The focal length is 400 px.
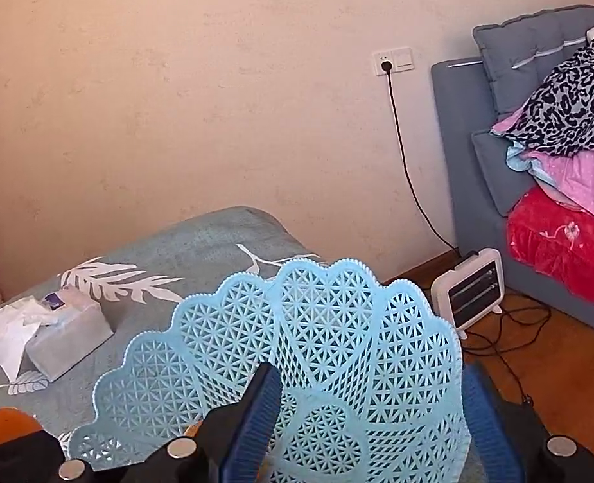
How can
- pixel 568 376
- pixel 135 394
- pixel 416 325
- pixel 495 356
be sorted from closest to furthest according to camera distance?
pixel 416 325 < pixel 135 394 < pixel 568 376 < pixel 495 356

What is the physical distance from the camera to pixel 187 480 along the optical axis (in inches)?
2.65

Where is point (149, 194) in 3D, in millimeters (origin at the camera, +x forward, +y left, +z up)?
(1180, 465, 151)

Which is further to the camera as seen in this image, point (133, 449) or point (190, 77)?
point (190, 77)

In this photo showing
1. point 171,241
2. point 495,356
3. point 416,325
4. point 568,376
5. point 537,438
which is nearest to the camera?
point 537,438

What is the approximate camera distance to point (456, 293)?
121.1 centimetres

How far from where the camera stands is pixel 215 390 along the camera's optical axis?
0.244m

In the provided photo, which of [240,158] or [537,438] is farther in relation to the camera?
[240,158]

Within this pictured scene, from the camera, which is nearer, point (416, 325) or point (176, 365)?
point (416, 325)

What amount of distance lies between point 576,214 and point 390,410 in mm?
1191

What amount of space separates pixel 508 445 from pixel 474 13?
1803 mm

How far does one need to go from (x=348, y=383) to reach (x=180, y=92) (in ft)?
3.726

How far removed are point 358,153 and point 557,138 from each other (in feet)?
2.296

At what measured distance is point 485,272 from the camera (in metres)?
1.255

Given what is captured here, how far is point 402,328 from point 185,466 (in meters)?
0.144

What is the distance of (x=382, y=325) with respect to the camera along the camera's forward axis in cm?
20.5

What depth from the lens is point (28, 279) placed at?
1085 millimetres

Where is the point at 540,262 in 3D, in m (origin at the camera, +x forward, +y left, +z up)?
(1.161, -0.820, -0.061)

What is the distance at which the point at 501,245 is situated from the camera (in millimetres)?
1358

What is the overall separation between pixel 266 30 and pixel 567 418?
4.830 feet

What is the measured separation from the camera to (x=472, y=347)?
46.28 inches

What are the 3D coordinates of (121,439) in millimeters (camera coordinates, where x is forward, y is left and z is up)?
(204, 113, -116)

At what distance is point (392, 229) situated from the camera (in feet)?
4.984
